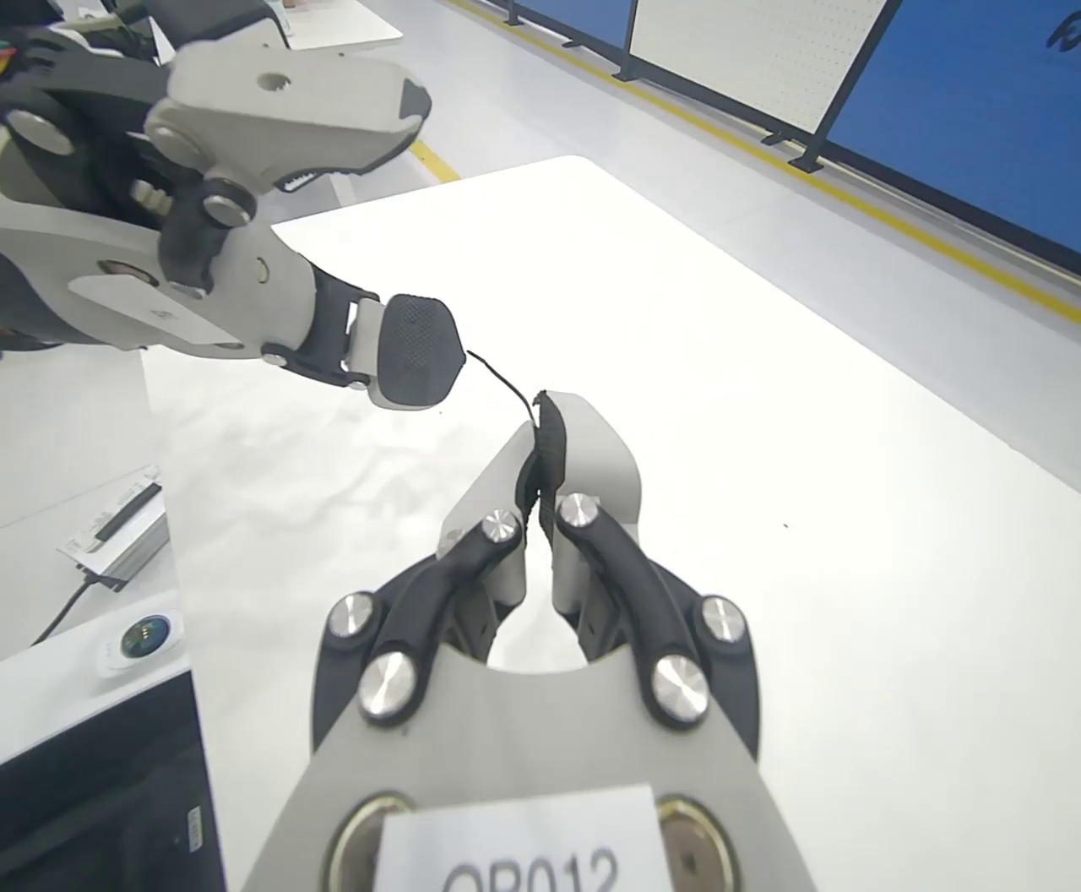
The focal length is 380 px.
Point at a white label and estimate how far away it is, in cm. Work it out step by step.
Pixel: (524, 836)
Opposite edges: (380, 838), (661, 838)
Size in pixels = 661 - 380 = 281 px
Physical size: about 3.2 cm
Distance from the camera = focal length * physical size / size in pixels = 380 * 3.2 / 281 = 4.3 cm
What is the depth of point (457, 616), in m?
0.072
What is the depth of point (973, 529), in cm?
27.6
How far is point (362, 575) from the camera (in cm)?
24.4
